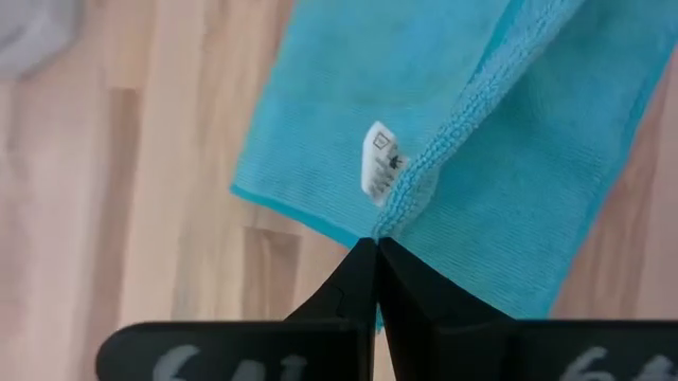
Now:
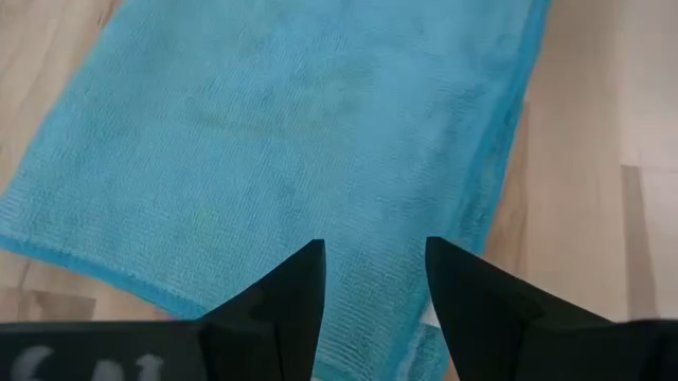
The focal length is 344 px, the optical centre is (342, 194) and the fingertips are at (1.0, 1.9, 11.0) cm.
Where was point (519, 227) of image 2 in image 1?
[645, 183]
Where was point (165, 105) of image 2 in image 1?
[333, 91]
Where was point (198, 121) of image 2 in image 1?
[358, 101]
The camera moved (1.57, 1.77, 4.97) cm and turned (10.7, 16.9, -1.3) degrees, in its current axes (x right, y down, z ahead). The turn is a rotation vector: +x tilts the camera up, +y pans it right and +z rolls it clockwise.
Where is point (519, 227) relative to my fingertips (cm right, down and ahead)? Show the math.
Match in image 1: (645, 183)
Lens distortion: small
Corrected for the turn = (645, 183) rotated by (-10.7, -16.9, 1.3) degrees = (500, 249)
Shift in y = 249 - 227 = 22 px
Pixels from centre = 249 - 194 = 55 px
Depth = (focal length * move down - pixels from centre * move ahead) / shift = (344 * 1.77 - 55 * 4.97) / 22 = (608.88 - 273.35) / 22 = 335.53 / 22 = 15.3 cm
Right of the camera = (x - centre x) * depth / focal length = (519 - 342) * 15.3 / 344 = 7.9 cm
Down from the camera = (y - centre y) * depth / focal length = (227 - 194) * 15.3 / 344 = 1.5 cm
Offset = (right, down, depth) - fingertips = (7.9, 1.5, 15.3) - (1.0, 1.9, 11.0) = (6.9, -0.4, 4.3) cm
Between the fingers? no
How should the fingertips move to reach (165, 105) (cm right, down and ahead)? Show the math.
Match in image 1: (333, 91)
Lens distortion: small
Corrected for the turn = (333, 91) rotated by (-10.7, -16.9, 1.3) degrees = (231, 154)
Shift in x = 231 - 165 = 66 px
Pixels from centre = 231 - 342 = -111 px
Depth = (focal length * move right - pixels from centre * move ahead) / shift = (344 * 1.57 - (-111) * 4.97) / 66 = (540.08 - (-551.67)) / 66 = 1091.75 / 66 = 16.5 cm
Right of the camera = (x - centre x) * depth / focal length = (165 - 342) * 16.5 / 344 = -8.5 cm
Down from the camera = (y - centre y) * depth / focal length = (105 - 194) * 16.5 / 344 = -4.3 cm
Offset = (right, down, depth) - fingertips = (-8.5, -4.3, 16.5) - (1.0, 1.9, 11.0) = (-9.5, -6.2, 5.5) cm
Between the fingers? no
